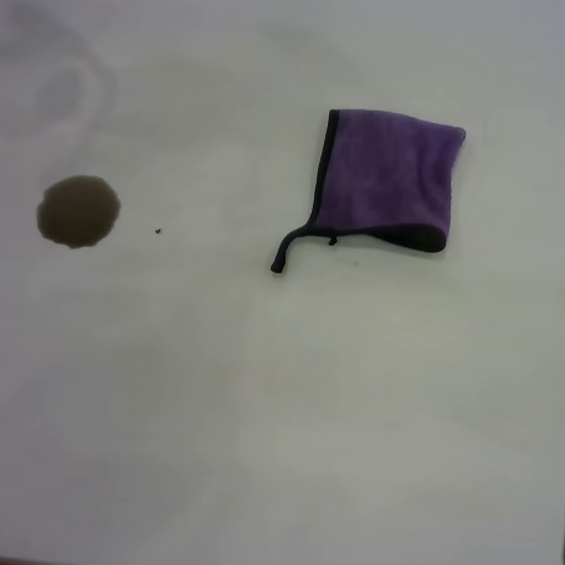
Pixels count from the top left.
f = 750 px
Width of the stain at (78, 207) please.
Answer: 0.059 m
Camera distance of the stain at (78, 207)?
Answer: 0.574 m
